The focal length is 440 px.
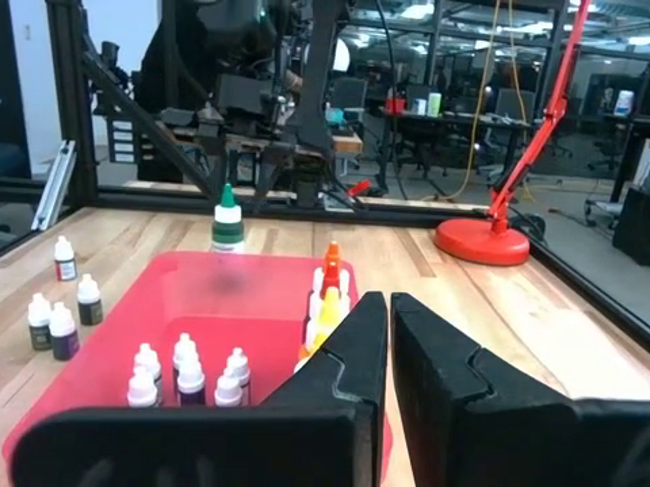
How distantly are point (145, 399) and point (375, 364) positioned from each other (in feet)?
0.892

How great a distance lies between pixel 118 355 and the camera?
33.2cm

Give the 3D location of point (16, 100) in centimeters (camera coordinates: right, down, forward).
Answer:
(-215.1, -100.2, 321.9)

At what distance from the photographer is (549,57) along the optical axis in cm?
348.1

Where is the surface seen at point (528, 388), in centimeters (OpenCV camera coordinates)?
(2.8, 2.0, 5.9)

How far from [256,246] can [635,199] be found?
334.6 centimetres

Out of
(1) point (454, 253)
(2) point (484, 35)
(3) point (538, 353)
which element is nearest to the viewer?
(3) point (538, 353)

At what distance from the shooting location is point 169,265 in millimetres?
422

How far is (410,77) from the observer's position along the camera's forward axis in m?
3.683

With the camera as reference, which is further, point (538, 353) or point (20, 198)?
point (20, 198)

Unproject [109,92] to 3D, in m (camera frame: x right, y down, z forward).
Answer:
(-0.337, -0.237, 0.712)

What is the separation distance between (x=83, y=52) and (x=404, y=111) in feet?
10.054

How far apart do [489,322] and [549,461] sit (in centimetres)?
48.0

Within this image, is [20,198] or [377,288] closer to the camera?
[377,288]

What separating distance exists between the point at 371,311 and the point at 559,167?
4775mm

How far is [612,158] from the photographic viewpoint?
3.906 metres

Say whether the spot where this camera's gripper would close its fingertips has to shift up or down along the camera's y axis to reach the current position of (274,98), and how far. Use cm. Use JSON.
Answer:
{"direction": "up", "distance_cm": 18.0}

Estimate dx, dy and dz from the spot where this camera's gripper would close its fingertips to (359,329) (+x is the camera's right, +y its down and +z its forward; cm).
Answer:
(-1.1, -0.3, -2.5)

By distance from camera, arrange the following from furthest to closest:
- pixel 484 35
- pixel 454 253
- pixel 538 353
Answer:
pixel 484 35, pixel 454 253, pixel 538 353

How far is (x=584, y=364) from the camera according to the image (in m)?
0.414

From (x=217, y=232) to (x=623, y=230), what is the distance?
11.498 feet

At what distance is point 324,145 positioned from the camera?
1.747 ft

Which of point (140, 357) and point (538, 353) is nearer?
point (140, 357)

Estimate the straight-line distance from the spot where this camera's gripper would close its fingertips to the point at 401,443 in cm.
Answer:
23.5

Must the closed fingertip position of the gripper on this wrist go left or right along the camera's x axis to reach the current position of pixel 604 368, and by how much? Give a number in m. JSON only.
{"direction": "right", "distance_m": 0.255}

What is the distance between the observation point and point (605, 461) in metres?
0.033

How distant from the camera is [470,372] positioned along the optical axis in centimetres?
6.5
